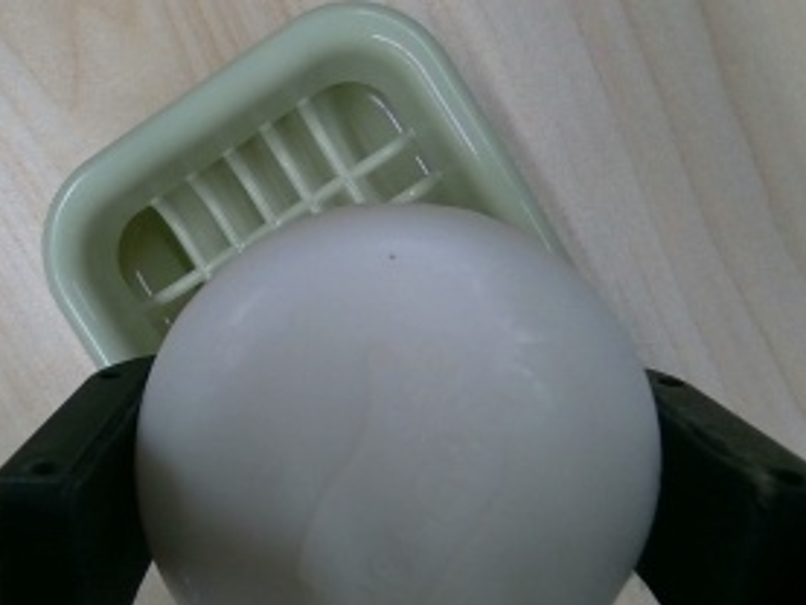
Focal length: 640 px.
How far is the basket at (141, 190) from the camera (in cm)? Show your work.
True size ≈ 8.1 cm
Edges: (47, 228), (482, 119)
Size in pixels = sqrt((482 - 47)^2 + (228 - 119)^2) = 448 px
Distance = focal length * true size / size in pixels = 640 * 8.1 / 448 = 11.6 cm
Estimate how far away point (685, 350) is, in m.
0.146
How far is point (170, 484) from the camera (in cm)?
7.4
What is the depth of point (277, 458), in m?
0.070
